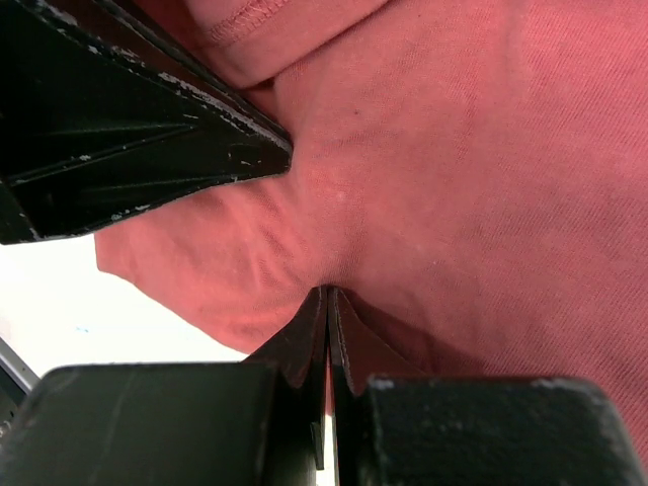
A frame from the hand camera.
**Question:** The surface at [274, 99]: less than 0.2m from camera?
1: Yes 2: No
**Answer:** 1

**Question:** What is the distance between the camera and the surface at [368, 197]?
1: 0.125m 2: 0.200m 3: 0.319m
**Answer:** 1

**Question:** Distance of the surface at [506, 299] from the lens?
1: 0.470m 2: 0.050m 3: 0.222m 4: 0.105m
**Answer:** 4

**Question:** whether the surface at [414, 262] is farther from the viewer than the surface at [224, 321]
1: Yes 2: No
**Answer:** 2

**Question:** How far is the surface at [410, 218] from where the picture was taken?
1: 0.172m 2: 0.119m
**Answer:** 2

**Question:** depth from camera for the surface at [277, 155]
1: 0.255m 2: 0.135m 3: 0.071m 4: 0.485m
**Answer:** 2

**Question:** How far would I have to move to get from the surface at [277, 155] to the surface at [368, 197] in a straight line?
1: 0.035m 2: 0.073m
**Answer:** 1

